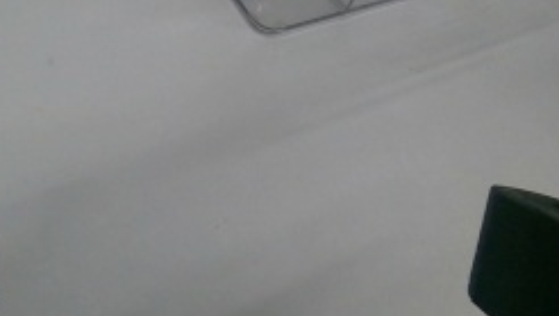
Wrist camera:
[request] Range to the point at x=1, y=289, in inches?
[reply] The camera is 4.7 inches from the point at x=1, y=289.
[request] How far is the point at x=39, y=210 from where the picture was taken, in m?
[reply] The point at x=39, y=210 sits about 0.133 metres away.
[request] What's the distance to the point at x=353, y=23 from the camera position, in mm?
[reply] 219 millimetres, roughly.
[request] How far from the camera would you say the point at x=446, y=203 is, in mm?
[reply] That's 185 millimetres.
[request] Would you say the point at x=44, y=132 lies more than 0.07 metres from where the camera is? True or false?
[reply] True
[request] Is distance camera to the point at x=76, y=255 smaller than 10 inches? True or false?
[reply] True
